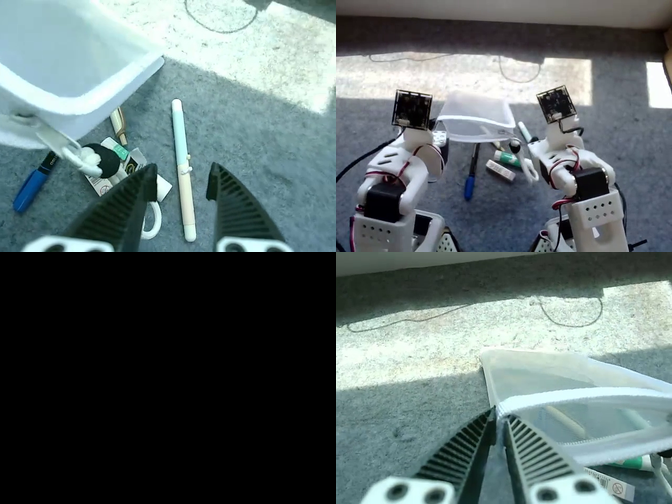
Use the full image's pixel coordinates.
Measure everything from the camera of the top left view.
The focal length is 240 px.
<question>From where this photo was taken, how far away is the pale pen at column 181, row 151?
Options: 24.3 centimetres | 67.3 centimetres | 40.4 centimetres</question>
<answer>24.3 centimetres</answer>
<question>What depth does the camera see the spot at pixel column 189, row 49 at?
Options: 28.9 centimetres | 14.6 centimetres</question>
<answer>28.9 centimetres</answer>
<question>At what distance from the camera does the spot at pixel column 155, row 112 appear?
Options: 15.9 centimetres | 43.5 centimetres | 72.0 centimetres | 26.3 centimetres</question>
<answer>26.3 centimetres</answer>
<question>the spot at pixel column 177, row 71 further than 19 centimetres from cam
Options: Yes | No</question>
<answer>Yes</answer>
